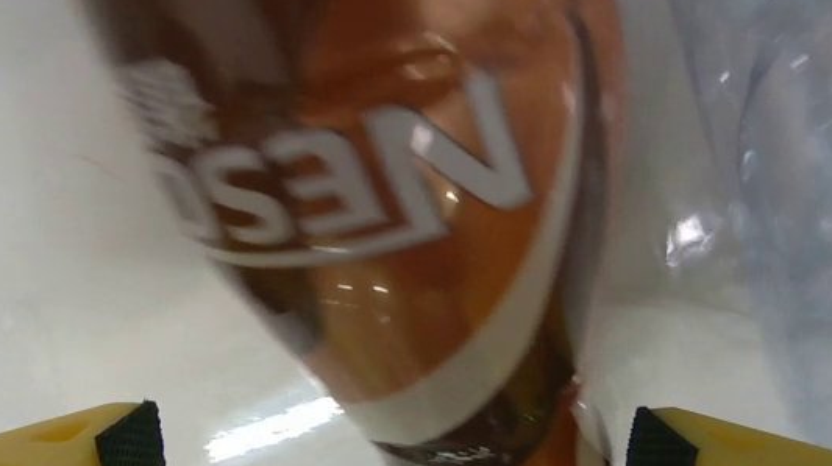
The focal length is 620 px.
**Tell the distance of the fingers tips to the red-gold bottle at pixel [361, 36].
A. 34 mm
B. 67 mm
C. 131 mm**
B. 67 mm

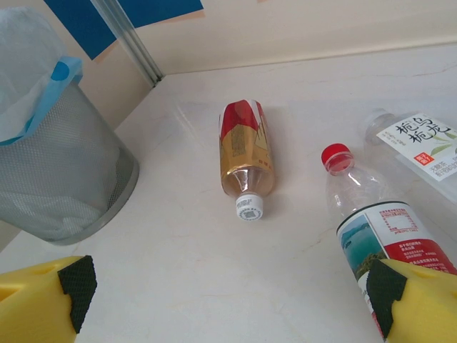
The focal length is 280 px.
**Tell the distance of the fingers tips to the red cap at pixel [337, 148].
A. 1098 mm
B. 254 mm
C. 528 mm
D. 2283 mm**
B. 254 mm

